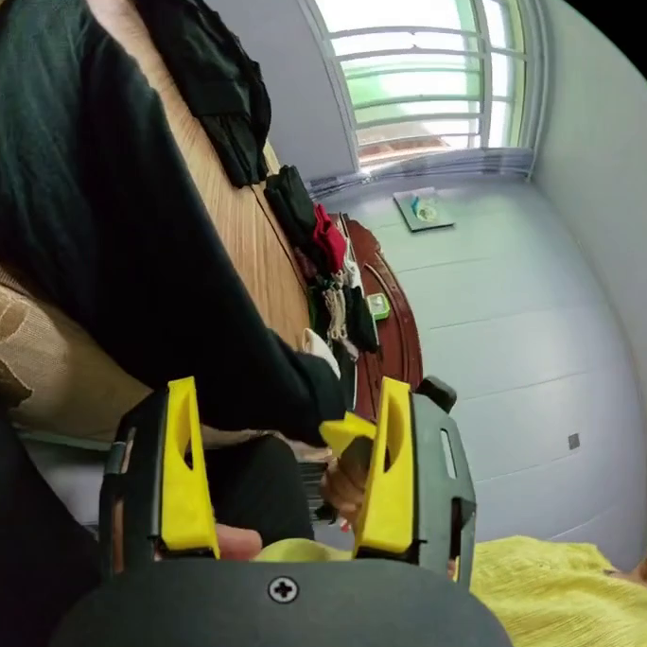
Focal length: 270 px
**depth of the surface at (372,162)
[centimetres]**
Relative to the camera, the surface at (372,162) sits at a depth of 295.3 cm.

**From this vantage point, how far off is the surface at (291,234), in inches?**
From the lens, the surface at (291,234) is about 55.2 in away.

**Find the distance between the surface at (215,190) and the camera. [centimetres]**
Looking through the camera, the surface at (215,190) is about 63.4 cm away.

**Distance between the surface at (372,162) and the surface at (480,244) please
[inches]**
The direct distance between the surface at (372,162) and the surface at (480,244) works out to 60.2 in.

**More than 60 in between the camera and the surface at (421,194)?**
Yes.

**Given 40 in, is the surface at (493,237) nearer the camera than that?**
No.

